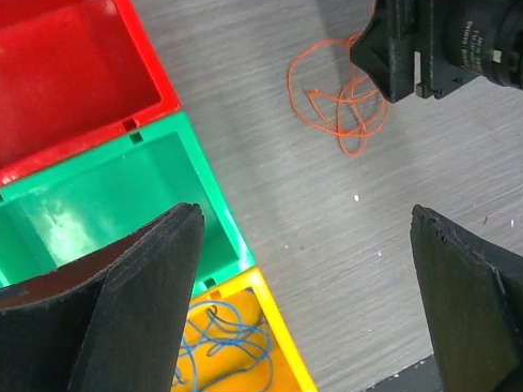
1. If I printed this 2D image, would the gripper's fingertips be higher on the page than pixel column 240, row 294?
Yes.
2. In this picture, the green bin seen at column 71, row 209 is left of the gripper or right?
Going by the photo, left.
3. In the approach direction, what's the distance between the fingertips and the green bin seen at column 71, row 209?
That'd be 0.104 m.
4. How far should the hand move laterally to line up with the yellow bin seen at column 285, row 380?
Approximately 0.022 m to the left.
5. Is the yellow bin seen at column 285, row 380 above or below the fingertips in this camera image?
The yellow bin seen at column 285, row 380 appears below the fingertips in the camera image.
